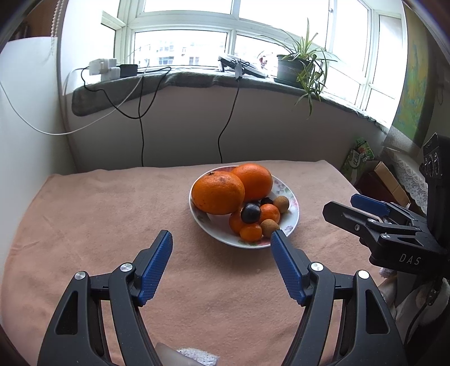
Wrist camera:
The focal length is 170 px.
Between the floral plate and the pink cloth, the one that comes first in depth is the pink cloth.
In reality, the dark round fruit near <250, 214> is 2.5 cm wide.
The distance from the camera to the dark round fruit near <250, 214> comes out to 21.2 cm.
